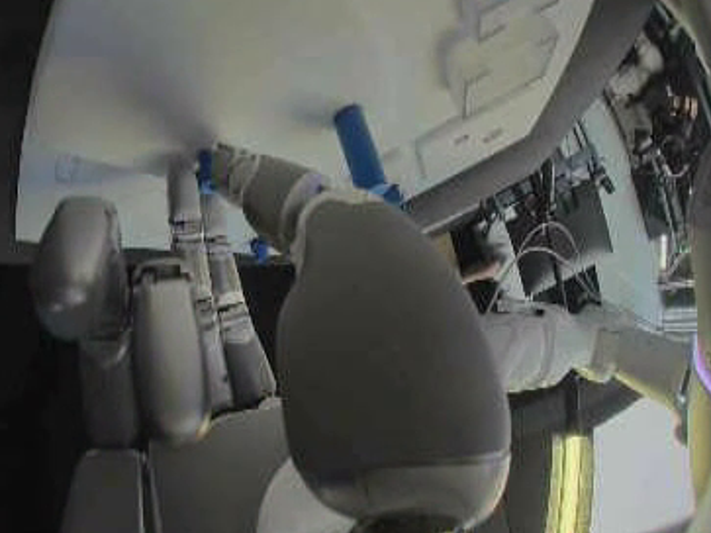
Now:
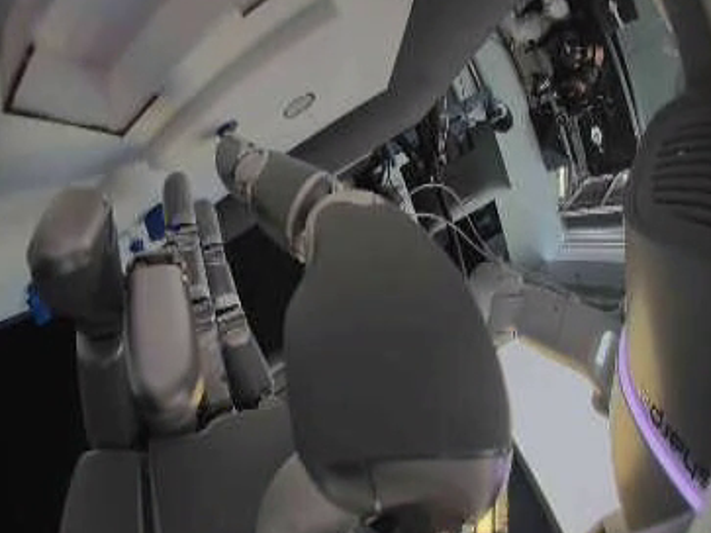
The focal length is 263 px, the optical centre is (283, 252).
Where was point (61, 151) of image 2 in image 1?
[405, 119]
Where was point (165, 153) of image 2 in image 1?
[430, 146]
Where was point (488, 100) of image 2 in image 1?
[592, 158]
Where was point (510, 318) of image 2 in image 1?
[610, 353]
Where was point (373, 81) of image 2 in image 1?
[523, 129]
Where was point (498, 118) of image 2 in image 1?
[601, 177]
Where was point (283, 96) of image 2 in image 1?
[488, 130]
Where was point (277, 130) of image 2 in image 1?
[470, 153]
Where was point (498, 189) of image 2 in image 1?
[601, 253]
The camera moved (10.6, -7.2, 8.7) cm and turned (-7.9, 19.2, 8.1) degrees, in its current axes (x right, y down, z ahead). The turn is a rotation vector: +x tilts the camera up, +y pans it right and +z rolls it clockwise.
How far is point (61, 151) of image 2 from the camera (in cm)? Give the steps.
Match in image 1: (405, 119)
Lens distortion: too large to triangulate
Depth ≈ 8.1 cm
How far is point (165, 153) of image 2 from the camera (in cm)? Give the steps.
Match in image 1: (430, 146)
Lens distortion: too large to triangulate
Depth ≈ 12.9 cm
